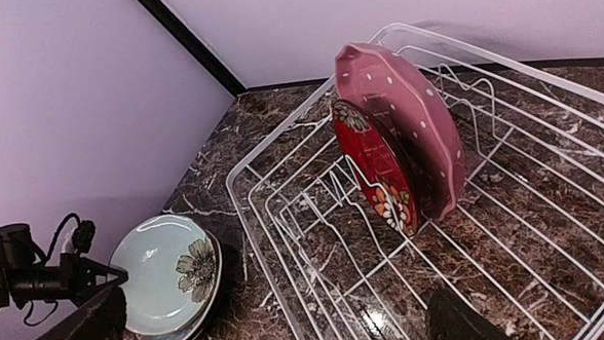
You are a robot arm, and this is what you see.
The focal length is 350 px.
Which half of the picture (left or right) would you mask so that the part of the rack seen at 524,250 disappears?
Right
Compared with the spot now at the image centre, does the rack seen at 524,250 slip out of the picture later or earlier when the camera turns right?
Later
